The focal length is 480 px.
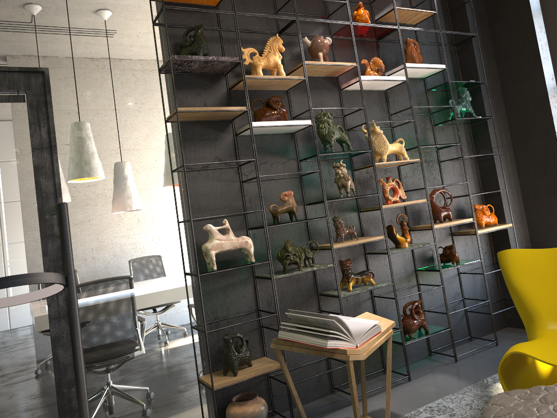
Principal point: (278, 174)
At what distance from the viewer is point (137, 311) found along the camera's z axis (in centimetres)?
300

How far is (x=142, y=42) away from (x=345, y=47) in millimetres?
1689

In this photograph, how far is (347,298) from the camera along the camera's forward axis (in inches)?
145

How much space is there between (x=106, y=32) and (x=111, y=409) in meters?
2.35

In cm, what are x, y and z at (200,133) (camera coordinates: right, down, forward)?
(-53, -28, 331)

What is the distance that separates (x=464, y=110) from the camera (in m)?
4.42

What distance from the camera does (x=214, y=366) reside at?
312 centimetres

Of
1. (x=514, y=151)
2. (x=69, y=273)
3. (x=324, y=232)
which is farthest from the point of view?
(x=514, y=151)

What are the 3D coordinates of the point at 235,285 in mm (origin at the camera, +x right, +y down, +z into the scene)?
(-290, 757, 3272)

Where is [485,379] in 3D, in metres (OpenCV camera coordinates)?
(1.43, 1.42, 3.33)

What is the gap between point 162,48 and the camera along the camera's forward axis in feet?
11.0

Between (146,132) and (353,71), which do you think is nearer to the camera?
(146,132)

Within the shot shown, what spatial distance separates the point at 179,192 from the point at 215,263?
560 millimetres

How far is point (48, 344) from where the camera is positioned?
277 cm

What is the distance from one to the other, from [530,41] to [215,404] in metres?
4.02

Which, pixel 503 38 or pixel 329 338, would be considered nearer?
pixel 329 338

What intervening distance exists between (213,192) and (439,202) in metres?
2.15

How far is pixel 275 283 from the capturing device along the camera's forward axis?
3417 mm

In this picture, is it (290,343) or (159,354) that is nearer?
(290,343)

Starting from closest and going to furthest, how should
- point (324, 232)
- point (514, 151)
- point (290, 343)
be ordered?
point (290, 343), point (324, 232), point (514, 151)

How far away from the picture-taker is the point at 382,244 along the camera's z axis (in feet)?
12.9

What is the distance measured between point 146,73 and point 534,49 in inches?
135

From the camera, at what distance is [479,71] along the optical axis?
4.57 m
